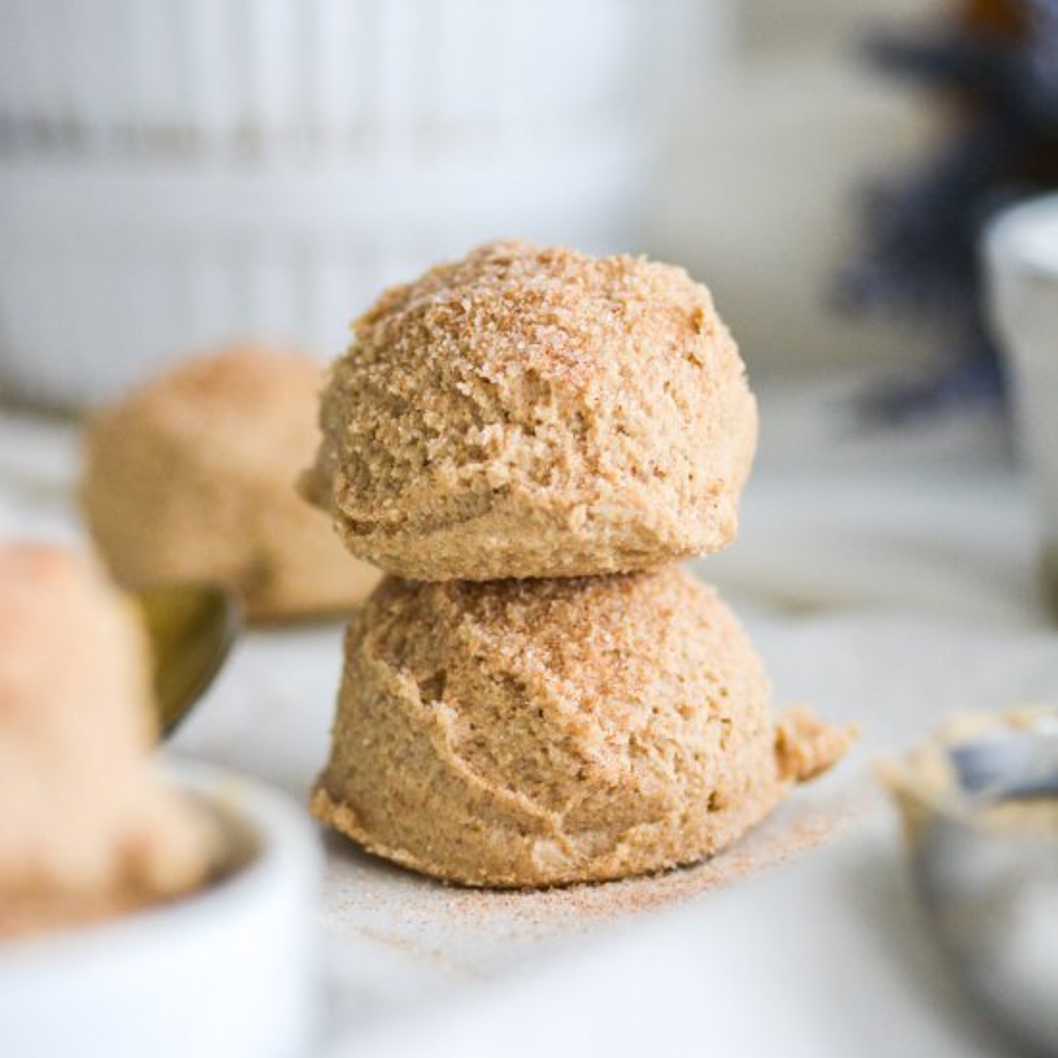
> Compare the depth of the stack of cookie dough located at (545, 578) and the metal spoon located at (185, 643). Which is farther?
metal spoon
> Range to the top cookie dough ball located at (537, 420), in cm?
22.2
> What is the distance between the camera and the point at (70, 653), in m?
0.173
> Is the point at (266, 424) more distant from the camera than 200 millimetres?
Yes.
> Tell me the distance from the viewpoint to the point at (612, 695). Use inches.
9.1
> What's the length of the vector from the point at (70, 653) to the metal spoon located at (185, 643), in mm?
100
